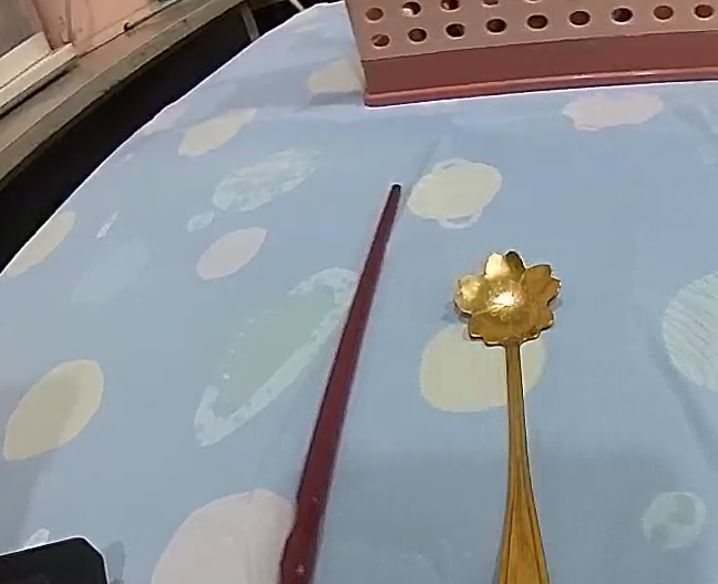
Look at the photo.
1. Depth estimate for the spot at pixel 78,154, please. (in centimeters) No need to be exact.
about 60 centimeters
2. Which has the lower depth value, the spot at pixel 218,205 or the spot at pixel 356,298?
the spot at pixel 356,298
3. Does the spot at pixel 280,136 or the spot at pixel 475,488 sit farther from the camera?
the spot at pixel 280,136
4. Give the depth of the spot at pixel 14,103 relative to the camera. (in centimeters) No need to be exact.
about 65 centimeters
5. What's the z-distance of the spot at pixel 366,361 from the camera in centimeters? No need to be exact.
about 19 centimeters
